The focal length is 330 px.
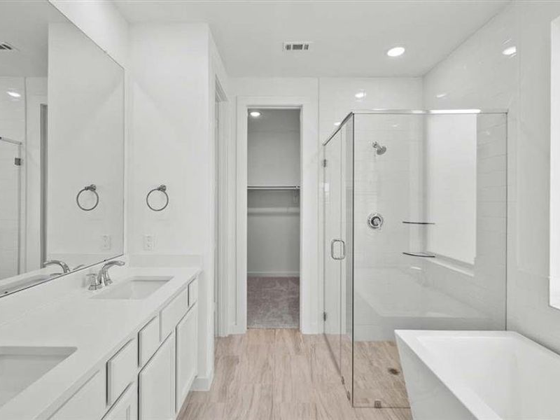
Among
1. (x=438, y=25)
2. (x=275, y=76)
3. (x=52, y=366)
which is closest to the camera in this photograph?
(x=52, y=366)

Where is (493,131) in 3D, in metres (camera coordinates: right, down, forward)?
(1.46, -0.54, 2.31)

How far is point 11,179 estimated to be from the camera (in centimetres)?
135

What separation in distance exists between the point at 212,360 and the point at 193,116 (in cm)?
186

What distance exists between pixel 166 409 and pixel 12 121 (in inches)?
59.1

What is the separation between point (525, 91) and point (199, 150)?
84.0 inches

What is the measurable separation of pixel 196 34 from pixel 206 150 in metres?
0.86

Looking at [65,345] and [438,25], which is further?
[438,25]

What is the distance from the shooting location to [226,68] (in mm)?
3259

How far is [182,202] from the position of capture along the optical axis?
241 cm

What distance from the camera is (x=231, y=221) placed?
134 inches

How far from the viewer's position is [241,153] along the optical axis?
345 centimetres

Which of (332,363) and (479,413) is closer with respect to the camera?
(479,413)

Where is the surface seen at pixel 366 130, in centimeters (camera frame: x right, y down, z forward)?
(61, -57, 239)

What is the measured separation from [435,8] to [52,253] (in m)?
2.78

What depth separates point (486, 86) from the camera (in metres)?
2.50

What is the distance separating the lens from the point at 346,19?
242cm

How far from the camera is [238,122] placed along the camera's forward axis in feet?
11.3

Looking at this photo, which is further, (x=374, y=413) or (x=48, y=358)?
(x=374, y=413)

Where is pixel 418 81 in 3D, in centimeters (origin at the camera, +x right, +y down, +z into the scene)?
(145, -134, 351)

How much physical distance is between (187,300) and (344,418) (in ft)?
4.04

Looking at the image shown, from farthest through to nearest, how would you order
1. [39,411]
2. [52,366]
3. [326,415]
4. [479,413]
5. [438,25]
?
[438,25] > [326,415] > [479,413] > [52,366] > [39,411]

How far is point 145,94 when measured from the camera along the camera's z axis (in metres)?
2.43
